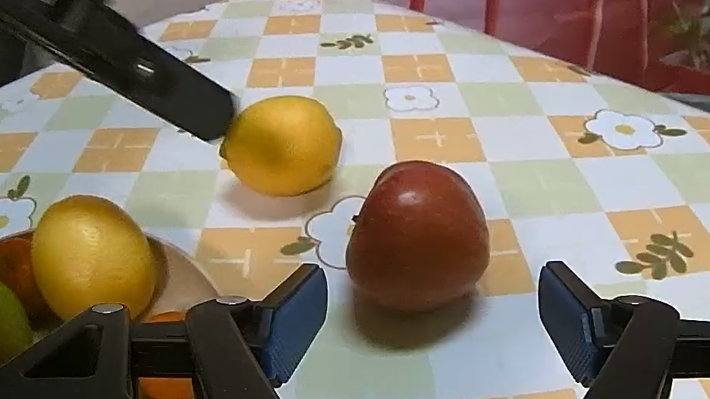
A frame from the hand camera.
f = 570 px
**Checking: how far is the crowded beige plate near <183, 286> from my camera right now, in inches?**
8.8 in

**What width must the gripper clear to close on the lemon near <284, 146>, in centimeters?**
6.0 cm

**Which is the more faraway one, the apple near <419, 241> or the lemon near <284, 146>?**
the lemon

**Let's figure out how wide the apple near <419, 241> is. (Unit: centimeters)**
5.7 cm

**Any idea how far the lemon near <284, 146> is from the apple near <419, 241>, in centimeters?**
10.4 cm

